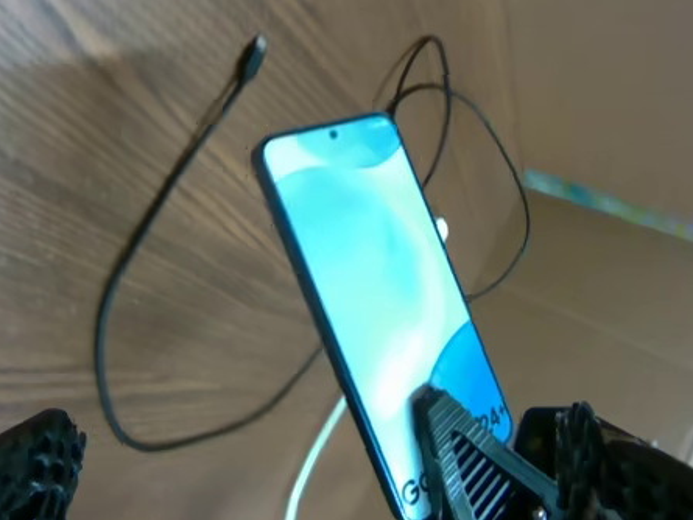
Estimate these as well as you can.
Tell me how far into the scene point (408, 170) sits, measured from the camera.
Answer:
Roughly 225 mm
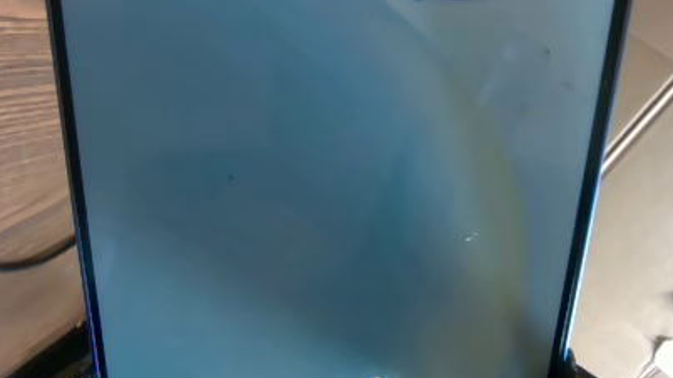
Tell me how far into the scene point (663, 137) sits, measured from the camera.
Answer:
Roughly 864 mm
